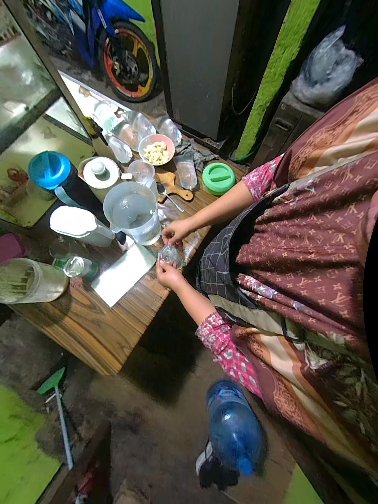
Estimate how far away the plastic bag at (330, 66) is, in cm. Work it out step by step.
Edges: (345, 25), (291, 94)
Physical span parallel to the image plane: about 40.9 cm
Span in pixels = sqrt((345 - 291)^2 + (94 - 25)^2) = 88 px
Focal length: about 170 px
Distance = focal length * physical span / span in pixels = 170 * 40.9 / 88 = 79.0 cm
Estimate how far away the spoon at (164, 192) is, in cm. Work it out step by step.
Edges: (157, 182), (182, 212)
Physical span parallel to the image plane: about 18.2 cm
Span in pixels = sqrt((182 - 157)^2 + (212 - 182)^2) = 39 px
Distance = focal length * physical span / span in pixels = 170 * 18.2 / 39 = 79.3 cm
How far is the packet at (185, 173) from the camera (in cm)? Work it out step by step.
Edges: (183, 153), (192, 191)
Physical span parallel to the image plane: about 18.5 cm
Span in pixels = sqrt((192 - 183)^2 + (191 - 153)^2) = 39 px
Distance = focal length * physical span / span in pixels = 170 * 18.5 / 39 = 80.6 cm
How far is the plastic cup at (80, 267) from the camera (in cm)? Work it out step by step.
Edges: (63, 267), (98, 268)
Physical span parallel to the image plane: about 13.9 cm
Span in pixels = sqrt((98 - 63)^2 + (268 - 267)^2) = 35 px
Distance = focal length * physical span / span in pixels = 170 * 13.9 / 35 = 67.5 cm
